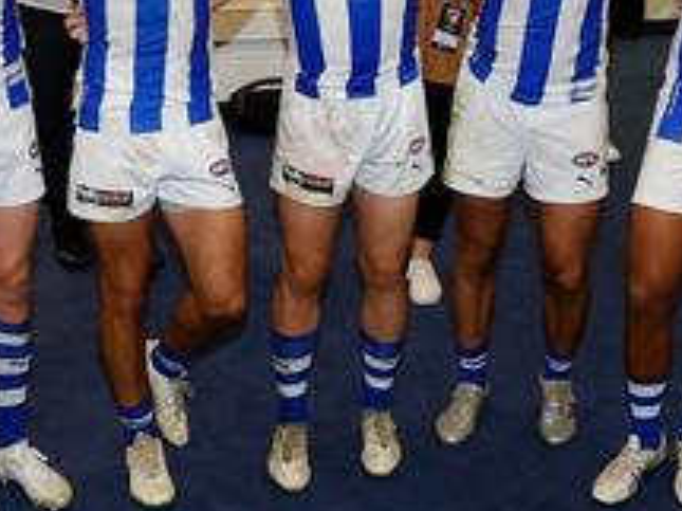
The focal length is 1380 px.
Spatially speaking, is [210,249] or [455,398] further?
[455,398]

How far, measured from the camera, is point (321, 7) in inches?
135

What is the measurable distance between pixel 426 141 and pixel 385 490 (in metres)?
1.01

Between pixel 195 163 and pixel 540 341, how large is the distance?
6.10ft

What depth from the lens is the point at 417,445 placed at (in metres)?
4.16

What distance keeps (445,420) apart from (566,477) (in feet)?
1.31

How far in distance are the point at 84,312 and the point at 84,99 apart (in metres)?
1.68

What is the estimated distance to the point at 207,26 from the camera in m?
3.48

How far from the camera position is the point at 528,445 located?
4.18 meters

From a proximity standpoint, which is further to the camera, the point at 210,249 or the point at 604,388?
the point at 604,388

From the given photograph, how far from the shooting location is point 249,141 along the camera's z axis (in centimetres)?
692

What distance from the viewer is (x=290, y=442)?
3.90m

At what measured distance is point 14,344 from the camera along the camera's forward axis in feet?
11.8

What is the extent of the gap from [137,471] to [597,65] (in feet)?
5.45

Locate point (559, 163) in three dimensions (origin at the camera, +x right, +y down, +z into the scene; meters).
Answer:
(0.58, -0.24, 3.65)

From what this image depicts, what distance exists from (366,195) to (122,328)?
731mm

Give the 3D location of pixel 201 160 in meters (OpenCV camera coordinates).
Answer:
(-0.35, -0.24, 3.48)

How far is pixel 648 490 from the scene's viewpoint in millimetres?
3958

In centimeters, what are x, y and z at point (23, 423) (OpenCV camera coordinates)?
(-87, 46, 382)

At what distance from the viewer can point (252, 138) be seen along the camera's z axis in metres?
6.97
